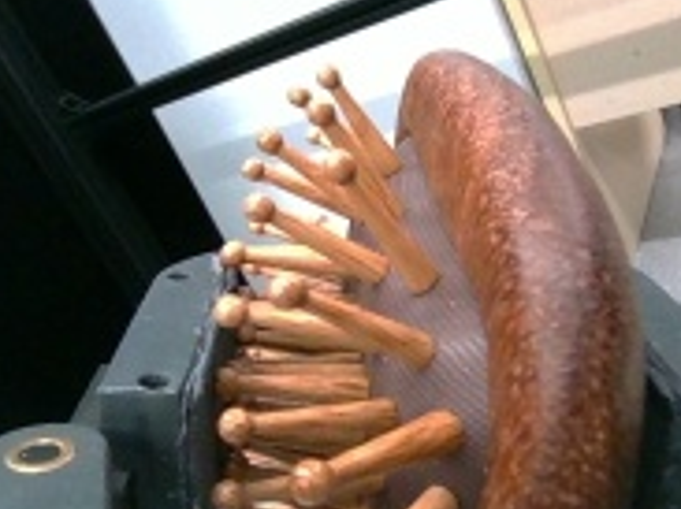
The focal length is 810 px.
camera depth of the hairbrush at (467, 436) - 0.08 meters
depth of the spot at pixel (679, 232) - 1.55 meters
the spot at pixel (72, 369) depth from viewpoint - 1.49 meters
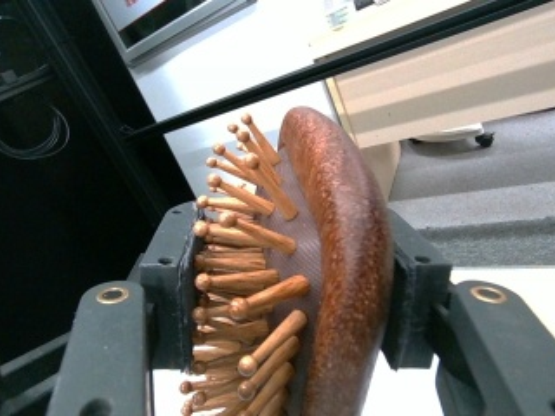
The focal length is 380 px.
camera depth of the hairbrush at (337, 260) - 0.07 meters
depth of the spot at pixel (262, 234) - 0.09 meters
the spot at pixel (231, 117) depth from viewpoint - 1.48 meters
